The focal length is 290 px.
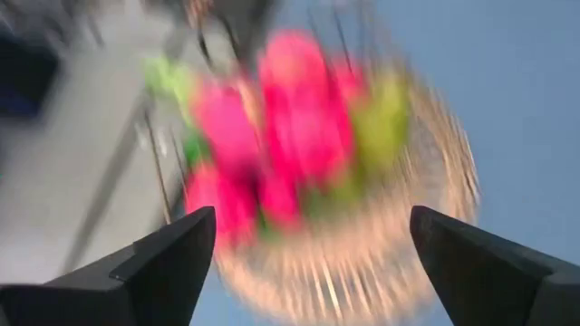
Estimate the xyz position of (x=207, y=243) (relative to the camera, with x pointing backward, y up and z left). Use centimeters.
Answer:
(-9.4, -2.5, 2.7)

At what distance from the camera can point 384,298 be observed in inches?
13.60

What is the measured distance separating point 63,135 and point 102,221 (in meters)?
0.233

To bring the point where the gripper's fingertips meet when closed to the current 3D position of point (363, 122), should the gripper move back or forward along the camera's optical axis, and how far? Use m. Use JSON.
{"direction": "forward", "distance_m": 0.183}

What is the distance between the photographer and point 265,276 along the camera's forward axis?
0.399 m

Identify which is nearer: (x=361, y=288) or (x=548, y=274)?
(x=548, y=274)

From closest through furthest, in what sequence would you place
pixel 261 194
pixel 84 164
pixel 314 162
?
pixel 314 162, pixel 261 194, pixel 84 164

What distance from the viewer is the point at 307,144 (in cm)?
26.3

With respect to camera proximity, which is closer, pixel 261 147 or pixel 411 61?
pixel 261 147

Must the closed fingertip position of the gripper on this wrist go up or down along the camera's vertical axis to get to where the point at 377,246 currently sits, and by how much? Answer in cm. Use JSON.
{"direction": "down", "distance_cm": 8.1}

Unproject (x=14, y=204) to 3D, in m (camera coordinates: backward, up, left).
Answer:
(-0.603, -0.079, 0.578)

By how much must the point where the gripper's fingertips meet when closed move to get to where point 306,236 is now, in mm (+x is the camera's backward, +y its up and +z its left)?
(-286, -76, -9)

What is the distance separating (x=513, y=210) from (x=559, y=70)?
7.14 inches

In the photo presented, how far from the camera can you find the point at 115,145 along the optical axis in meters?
0.552

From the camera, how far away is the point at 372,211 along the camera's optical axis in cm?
37.7

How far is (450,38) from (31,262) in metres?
0.808

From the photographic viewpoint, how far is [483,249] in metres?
0.072

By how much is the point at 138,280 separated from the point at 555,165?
42.7cm

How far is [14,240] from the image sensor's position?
57.6 centimetres

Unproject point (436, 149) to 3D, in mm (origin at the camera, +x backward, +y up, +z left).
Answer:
(-369, 21, -182)

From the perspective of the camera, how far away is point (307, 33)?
1.567 ft

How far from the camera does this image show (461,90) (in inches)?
14.96

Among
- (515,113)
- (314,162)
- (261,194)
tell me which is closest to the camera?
(314,162)

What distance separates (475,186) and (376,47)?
238 mm

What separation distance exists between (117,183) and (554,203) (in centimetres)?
64.1

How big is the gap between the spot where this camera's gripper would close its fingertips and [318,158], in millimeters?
161

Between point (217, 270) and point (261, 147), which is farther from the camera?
point (217, 270)
